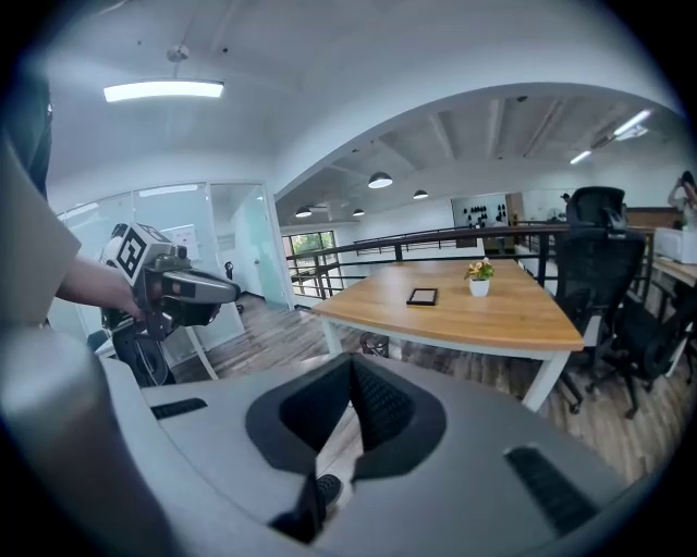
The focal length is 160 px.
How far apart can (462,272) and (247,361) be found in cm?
219.6

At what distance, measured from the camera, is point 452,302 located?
566 millimetres

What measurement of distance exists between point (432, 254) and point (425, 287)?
19.602ft

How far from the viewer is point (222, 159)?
185.6 centimetres

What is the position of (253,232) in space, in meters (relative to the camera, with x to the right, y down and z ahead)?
(-1.936, -0.847, 2.969)

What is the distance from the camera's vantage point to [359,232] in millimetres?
7181

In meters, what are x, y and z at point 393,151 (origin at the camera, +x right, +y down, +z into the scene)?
(1.173, -3.295, 3.737)

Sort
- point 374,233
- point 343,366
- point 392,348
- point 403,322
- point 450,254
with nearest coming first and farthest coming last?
point 343,366 → point 403,322 → point 392,348 → point 450,254 → point 374,233

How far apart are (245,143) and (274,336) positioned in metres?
3.17

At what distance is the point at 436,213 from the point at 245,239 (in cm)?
597.6

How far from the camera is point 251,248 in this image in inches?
125.47

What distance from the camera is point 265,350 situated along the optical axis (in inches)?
69.27

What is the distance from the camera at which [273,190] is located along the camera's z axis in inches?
101.95

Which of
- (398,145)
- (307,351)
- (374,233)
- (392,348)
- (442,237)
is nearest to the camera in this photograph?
(442,237)

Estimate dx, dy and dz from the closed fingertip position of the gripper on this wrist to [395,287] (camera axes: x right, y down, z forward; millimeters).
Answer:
(250, 17, 743)

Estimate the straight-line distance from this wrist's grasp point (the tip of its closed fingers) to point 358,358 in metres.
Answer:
0.01

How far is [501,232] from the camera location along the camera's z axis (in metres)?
0.98

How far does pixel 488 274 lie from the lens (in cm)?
52.3

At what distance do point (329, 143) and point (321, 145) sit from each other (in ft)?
0.46

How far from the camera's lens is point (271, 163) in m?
2.50

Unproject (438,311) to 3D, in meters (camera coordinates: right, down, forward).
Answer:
(0.311, 0.131, 0.531)

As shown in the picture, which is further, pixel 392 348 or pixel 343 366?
pixel 392 348

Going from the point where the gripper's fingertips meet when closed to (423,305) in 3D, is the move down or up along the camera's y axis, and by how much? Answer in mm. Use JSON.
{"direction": "down", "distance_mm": 67}

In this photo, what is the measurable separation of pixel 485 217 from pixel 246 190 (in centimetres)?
725.6

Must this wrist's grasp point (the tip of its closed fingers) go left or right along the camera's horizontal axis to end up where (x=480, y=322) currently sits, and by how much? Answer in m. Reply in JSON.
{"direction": "right", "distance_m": 0.402}

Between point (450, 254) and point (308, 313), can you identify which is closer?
point (308, 313)

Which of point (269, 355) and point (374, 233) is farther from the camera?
point (374, 233)
